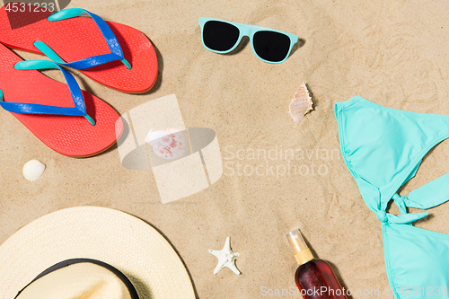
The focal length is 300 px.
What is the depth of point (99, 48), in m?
0.48
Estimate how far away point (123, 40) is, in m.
0.48
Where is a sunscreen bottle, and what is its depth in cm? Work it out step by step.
Position in the image: (313, 272)
Edge pixels: (287, 233), (330, 298)
Size in the image = √((330 − 287)² + (298 − 233)²) = 78 px
Actual size ≈ 11.1 cm
Depth = focal length × actual size ÷ size in the image = 300 × 11.1 ÷ 78 = 42.7 cm
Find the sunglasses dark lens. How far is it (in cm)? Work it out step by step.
Position in the image: (220, 35)
Edge pixels: (203, 32), (238, 39)
Size in the image = √((238 − 203)² + (39 − 32)²) = 36 px
Actual size ≈ 5.7 cm
Depth = focal length × actual size ÷ size in the image = 300 × 5.7 ÷ 36 = 47.5 cm
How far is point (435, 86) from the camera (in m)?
0.48
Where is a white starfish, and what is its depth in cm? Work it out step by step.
Position in the image: (225, 258)
Edge pixels: (226, 238), (233, 272)
Size in the image = √((233 − 226)² + (272 − 238)²) = 35 px
Actual size ≈ 5.3 cm
Depth = focal length × actual size ÷ size in the image = 300 × 5.3 ÷ 35 = 45.4 cm
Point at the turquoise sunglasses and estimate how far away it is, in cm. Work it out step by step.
Position in the image: (257, 35)
Edge pixels: (201, 30), (292, 47)
Size in the image = √((292 − 201)² + (47 − 30)²) = 93 px
Actual size ≈ 14.6 cm
Depth = focal length × actual size ÷ size in the image = 300 × 14.6 ÷ 93 = 47.1 cm
